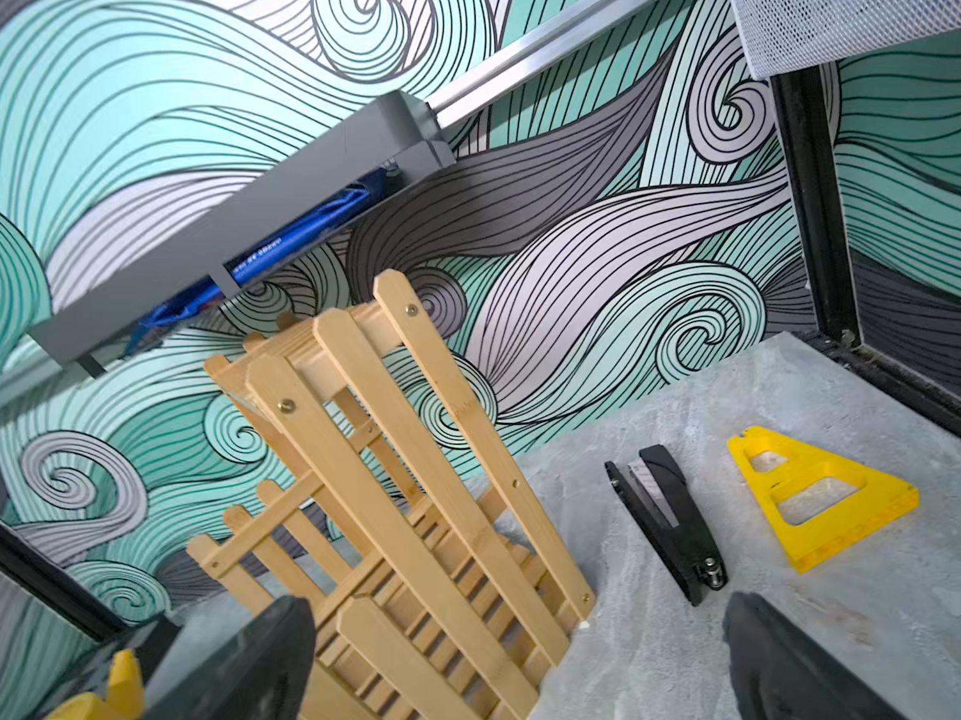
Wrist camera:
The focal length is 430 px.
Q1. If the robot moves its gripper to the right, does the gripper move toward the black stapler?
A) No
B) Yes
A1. B

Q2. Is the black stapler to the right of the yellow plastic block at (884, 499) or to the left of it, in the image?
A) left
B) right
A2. A

